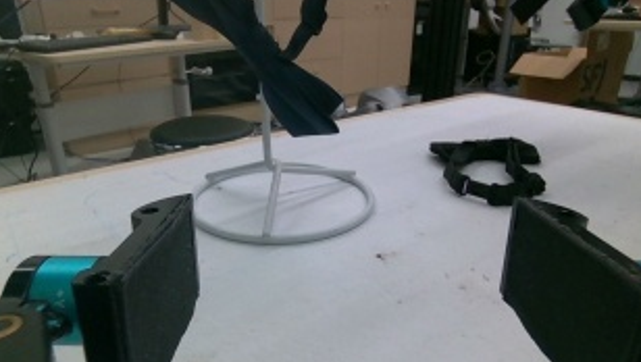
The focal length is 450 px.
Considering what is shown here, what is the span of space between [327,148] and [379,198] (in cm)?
12.6

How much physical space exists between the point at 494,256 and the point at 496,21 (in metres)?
3.796

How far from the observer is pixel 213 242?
27.8cm

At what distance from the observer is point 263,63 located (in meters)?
0.240

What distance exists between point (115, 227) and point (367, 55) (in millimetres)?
3295

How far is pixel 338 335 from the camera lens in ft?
0.660

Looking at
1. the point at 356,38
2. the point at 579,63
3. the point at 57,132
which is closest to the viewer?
the point at 57,132

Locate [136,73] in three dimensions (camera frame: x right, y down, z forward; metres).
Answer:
(-0.926, -0.537, 2.263)

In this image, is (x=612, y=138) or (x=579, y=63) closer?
(x=612, y=138)

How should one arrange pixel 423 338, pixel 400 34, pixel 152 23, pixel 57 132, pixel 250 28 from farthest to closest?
pixel 400 34, pixel 152 23, pixel 57 132, pixel 250 28, pixel 423 338

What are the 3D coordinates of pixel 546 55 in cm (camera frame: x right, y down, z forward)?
(110.9, -61.8, 228.3)

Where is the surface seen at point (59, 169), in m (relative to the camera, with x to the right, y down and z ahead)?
(-0.969, -0.042, 1.643)

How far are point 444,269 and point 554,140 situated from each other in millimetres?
313

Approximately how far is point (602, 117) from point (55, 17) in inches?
91.28

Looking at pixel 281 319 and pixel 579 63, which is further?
pixel 579 63

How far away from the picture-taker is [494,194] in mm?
330

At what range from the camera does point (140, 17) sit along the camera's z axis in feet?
7.670

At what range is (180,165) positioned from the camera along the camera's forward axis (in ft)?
1.338

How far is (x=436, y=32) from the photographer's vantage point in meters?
1.969

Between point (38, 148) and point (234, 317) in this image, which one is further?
point (38, 148)

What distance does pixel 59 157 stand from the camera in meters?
1.636

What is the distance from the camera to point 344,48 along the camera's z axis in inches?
127.86
